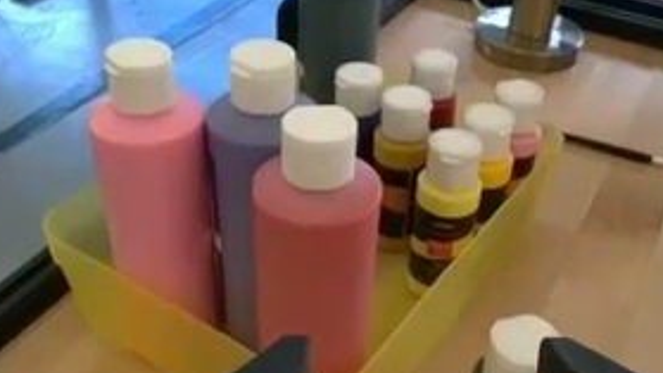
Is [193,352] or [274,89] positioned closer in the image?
[274,89]

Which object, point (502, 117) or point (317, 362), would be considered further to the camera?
point (502, 117)

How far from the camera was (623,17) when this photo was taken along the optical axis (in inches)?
28.87

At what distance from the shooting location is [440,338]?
0.417 meters

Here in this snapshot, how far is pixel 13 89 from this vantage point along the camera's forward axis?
7.337 ft

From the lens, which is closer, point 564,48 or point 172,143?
point 172,143

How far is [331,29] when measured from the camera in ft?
1.526

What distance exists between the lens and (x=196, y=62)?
240.5 centimetres

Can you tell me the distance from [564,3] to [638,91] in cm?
13.9

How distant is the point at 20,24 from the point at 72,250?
2423 millimetres

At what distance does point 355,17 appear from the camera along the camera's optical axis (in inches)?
18.08

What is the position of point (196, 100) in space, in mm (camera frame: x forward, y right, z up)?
(334, -58, 36)

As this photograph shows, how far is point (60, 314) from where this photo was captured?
422mm

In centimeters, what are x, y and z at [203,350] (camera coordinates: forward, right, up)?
(34.6, -5.8, -7.4)

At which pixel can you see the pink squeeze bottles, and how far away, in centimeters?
[314, 260], 29.1 centimeters

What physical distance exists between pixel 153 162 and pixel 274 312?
0.079 meters

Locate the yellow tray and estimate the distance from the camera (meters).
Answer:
[405,352], 0.361 meters

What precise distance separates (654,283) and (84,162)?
171.9cm

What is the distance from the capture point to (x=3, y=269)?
1635 millimetres
